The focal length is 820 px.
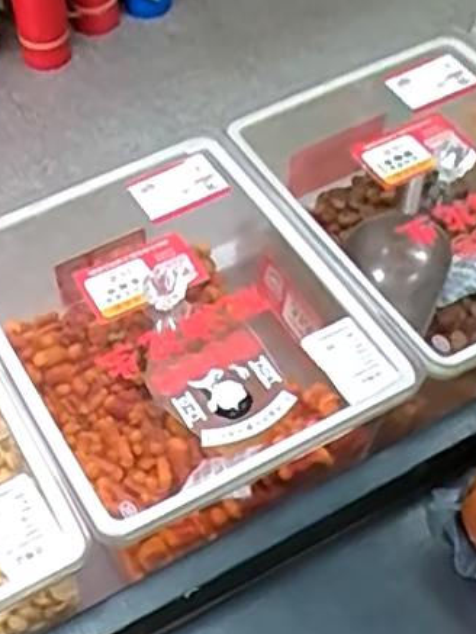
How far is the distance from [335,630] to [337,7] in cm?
181.3

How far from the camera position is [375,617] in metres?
0.571

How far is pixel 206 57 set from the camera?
1827 mm

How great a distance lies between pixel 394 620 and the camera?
56.9 cm

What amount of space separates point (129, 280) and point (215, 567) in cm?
21.8

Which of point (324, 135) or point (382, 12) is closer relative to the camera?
point (324, 135)

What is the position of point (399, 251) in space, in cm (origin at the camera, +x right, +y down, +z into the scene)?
(13.8, -5.3, 74.7)

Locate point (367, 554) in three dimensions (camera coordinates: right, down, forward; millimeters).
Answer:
(95, 174, 595)

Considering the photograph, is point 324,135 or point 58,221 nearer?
point 58,221

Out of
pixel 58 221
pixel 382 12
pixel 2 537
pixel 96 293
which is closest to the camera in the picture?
pixel 2 537

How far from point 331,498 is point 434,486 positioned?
10.1cm

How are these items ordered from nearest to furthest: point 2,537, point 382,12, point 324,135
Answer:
point 2,537 → point 324,135 → point 382,12

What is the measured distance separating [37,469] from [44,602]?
112 millimetres

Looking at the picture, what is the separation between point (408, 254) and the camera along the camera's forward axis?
2.449ft

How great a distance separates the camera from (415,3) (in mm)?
2127

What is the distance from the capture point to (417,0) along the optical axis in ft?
6.964

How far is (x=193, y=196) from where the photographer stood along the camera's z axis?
2.170 ft

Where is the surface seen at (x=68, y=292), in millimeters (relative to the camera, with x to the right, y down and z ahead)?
(-146, -21, 710)

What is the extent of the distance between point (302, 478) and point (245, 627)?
0.115 meters

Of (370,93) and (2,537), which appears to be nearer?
(2,537)

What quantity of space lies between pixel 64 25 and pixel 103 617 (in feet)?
5.088

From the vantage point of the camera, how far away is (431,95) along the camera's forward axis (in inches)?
28.86

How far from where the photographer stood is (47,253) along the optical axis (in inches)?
26.56
